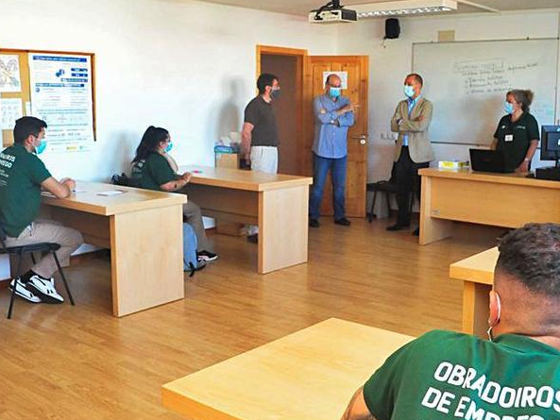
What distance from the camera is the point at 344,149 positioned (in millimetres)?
7811

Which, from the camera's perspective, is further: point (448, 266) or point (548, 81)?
point (548, 81)

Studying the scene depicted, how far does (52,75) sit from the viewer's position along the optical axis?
233 inches

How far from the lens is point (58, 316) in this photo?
15.7 ft

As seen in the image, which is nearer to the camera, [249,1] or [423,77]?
[249,1]

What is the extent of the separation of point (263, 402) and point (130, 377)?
222 cm

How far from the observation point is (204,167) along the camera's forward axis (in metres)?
6.88

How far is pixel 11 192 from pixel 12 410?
1717 mm

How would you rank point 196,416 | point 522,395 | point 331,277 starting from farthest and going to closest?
point 331,277
point 196,416
point 522,395

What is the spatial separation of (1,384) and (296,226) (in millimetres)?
2908

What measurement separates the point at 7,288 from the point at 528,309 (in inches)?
196

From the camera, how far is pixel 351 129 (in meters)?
8.42

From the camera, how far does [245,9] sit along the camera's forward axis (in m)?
7.46

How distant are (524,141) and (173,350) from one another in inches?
167

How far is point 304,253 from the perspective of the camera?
6.19 meters

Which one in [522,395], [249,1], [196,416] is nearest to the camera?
[522,395]

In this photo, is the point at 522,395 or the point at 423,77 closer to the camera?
the point at 522,395

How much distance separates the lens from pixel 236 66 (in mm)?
7471

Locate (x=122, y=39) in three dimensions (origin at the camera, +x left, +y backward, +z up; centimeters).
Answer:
(138, -633, 150)

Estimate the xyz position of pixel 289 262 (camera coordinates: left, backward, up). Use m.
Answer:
(-0.08, -6.04, -0.44)

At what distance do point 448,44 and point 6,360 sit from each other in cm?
587

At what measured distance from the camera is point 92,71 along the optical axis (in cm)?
615

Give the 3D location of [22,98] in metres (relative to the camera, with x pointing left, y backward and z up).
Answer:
(2.04, -5.74, 0.88)
